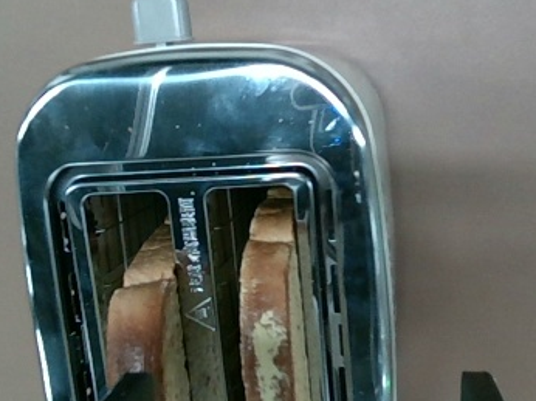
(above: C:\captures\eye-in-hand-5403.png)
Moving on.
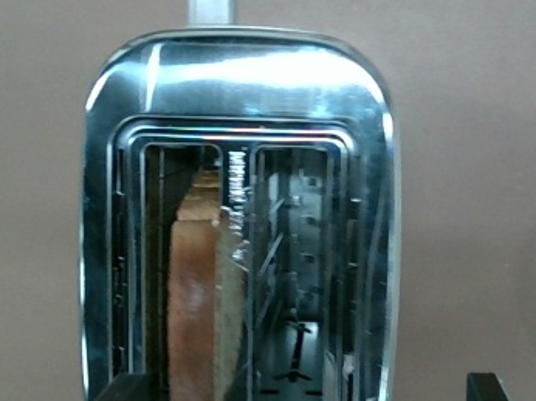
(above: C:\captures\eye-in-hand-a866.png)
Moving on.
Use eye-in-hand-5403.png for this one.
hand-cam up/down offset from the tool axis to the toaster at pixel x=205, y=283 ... 0.006 m up
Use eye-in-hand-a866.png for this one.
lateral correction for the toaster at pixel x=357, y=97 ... Right
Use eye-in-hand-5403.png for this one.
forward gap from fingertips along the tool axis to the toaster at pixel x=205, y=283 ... 0.083 m
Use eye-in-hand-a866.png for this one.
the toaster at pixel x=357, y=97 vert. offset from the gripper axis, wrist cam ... 0.083 m up
